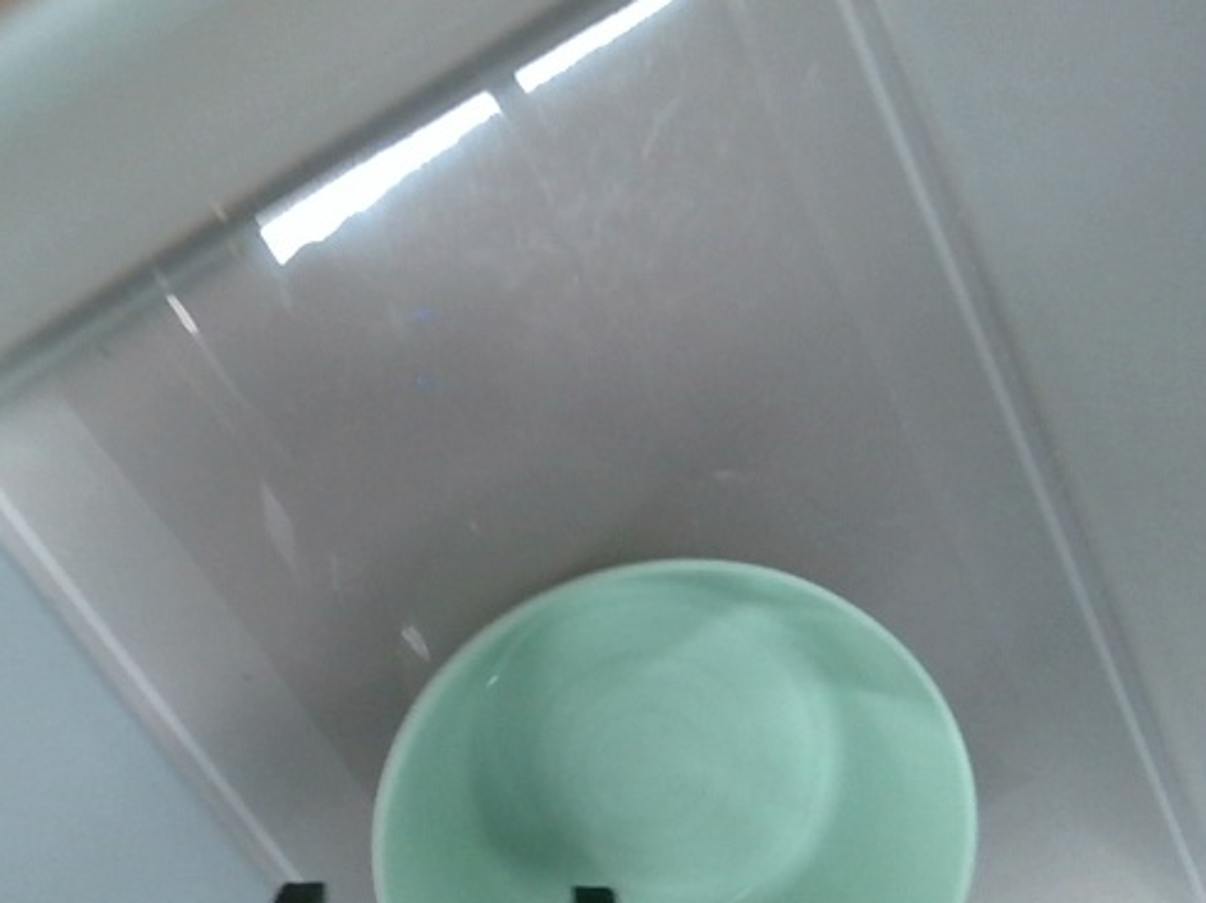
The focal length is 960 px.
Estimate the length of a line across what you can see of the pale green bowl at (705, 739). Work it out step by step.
Real span ≈ 13.1 cm
Edge pixels: (378, 880), (964, 750)
Span in pixels = sqrt((964 - 378)^2 + (880 - 750)^2) = 600 px
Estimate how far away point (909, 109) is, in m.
0.199
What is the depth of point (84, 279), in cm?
19.6
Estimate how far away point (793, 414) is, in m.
0.218
